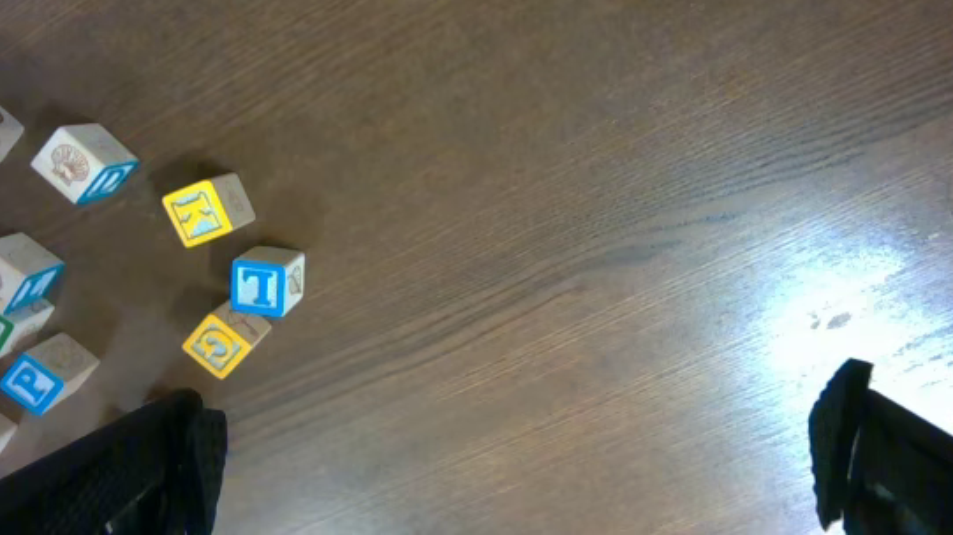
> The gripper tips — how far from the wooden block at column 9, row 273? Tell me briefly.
The fingertips are 35.2 centimeters from the wooden block at column 9, row 273.
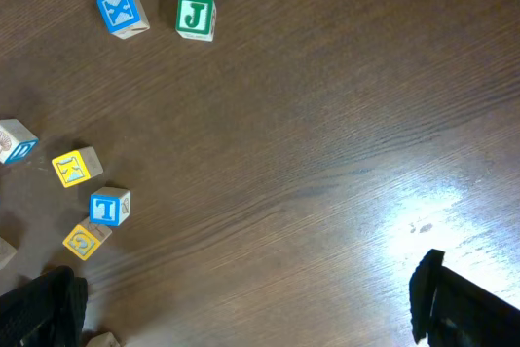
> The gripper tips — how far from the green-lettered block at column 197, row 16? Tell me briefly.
The fingertips are 25.0 centimeters from the green-lettered block at column 197, row 16.
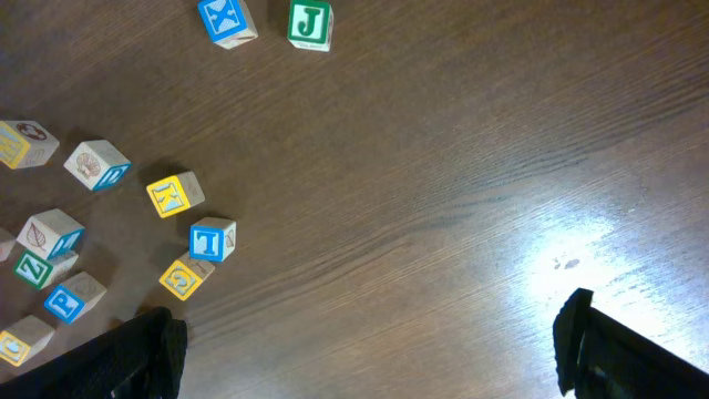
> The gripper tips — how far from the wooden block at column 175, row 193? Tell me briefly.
The fingertips are 26.3 centimeters from the wooden block at column 175, row 193.
